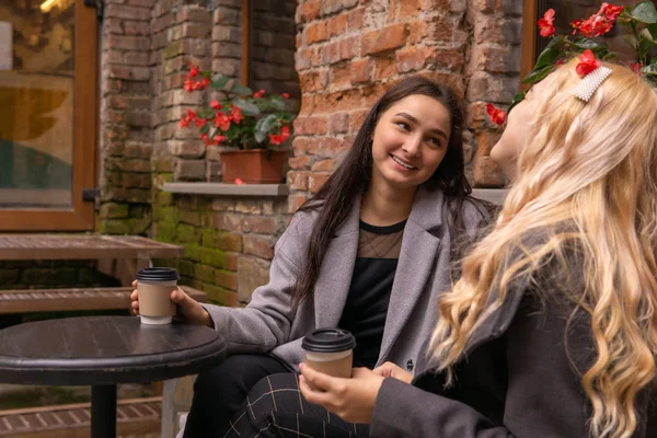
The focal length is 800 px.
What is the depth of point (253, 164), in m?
3.69
